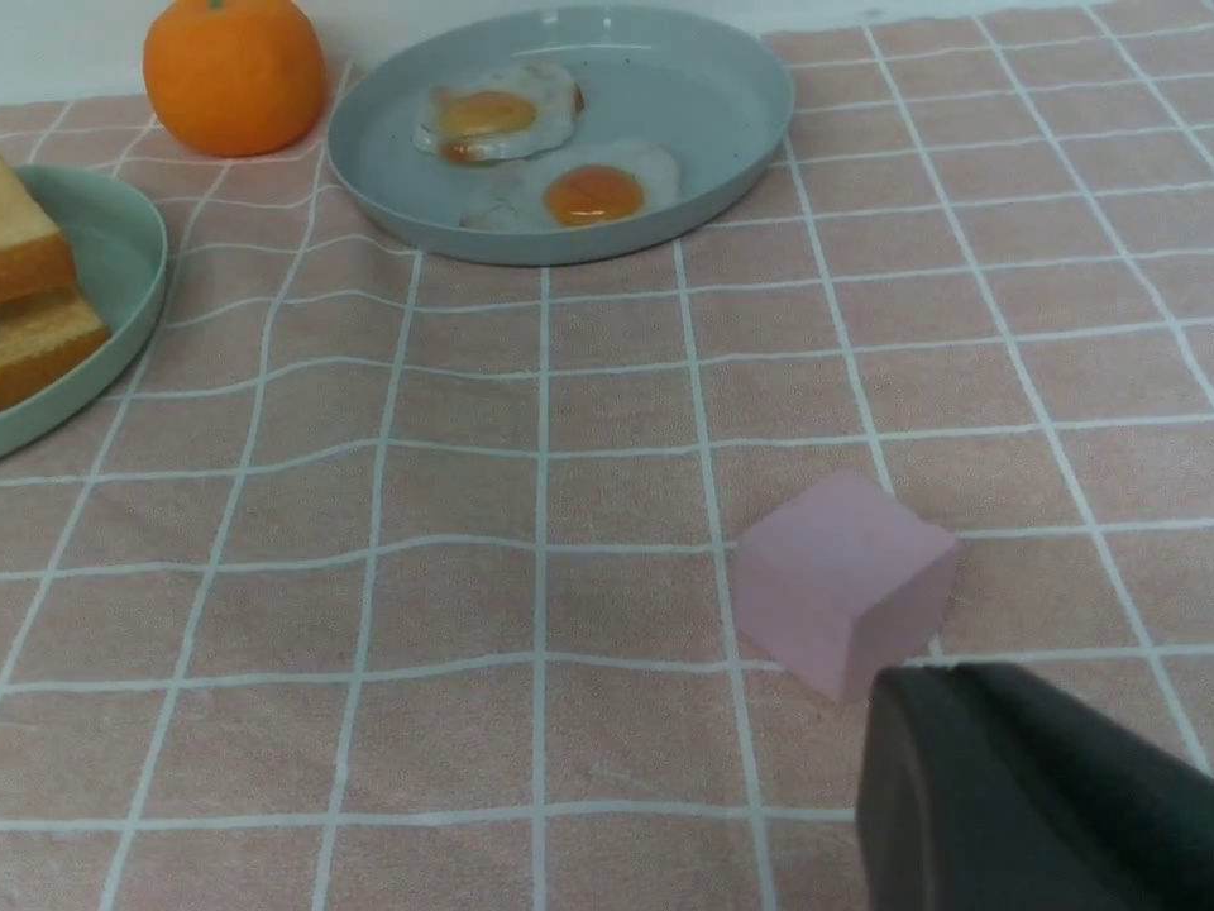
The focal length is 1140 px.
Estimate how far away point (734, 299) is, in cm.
38.7
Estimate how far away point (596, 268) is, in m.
0.412
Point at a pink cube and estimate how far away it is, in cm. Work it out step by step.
Pixel: (842, 581)
Endpoints: (753, 525), (927, 641)
Span in the image = sqrt((927 - 753)^2 + (641 - 525)^2) = 209 px
Real span: about 5.0 cm
Distance from the camera = focal length * real span / span in the image = 1140 * 5.0 / 209 = 27.3 cm
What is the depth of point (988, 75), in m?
0.475
